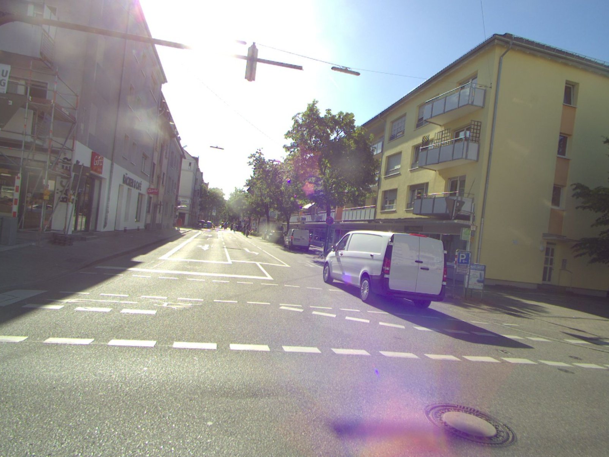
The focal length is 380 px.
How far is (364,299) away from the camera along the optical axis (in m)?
10.1

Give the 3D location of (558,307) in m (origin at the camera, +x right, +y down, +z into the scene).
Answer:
(9.49, 2.85, 13.81)

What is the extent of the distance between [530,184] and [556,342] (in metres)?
14.3

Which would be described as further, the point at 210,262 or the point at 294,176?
the point at 294,176

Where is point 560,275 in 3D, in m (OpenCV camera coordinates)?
(14.13, 2.47, 20.38)

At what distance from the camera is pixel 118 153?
20950 millimetres

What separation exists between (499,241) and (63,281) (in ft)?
62.7

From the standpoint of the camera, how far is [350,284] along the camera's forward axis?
36.6 feet

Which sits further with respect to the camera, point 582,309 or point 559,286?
point 559,286

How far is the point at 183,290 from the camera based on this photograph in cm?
888

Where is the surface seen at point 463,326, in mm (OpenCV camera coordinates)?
(3684, 2177, 8565)

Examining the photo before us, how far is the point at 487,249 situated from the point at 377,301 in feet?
41.1

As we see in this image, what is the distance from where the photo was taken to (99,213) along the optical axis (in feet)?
62.9

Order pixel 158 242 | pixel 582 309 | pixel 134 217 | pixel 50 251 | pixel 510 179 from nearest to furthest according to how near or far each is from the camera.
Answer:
pixel 50 251 < pixel 582 309 < pixel 510 179 < pixel 158 242 < pixel 134 217

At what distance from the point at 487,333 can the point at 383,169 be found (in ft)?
79.7

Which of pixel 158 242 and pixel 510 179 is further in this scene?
pixel 158 242

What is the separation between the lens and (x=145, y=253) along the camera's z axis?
17.7m

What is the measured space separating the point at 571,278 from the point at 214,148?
3127cm

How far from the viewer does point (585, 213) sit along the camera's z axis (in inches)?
818

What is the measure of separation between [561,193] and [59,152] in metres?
24.5

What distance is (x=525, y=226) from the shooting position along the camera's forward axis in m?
19.9

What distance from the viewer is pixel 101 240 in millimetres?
18870

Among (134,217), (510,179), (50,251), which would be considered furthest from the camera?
(134,217)
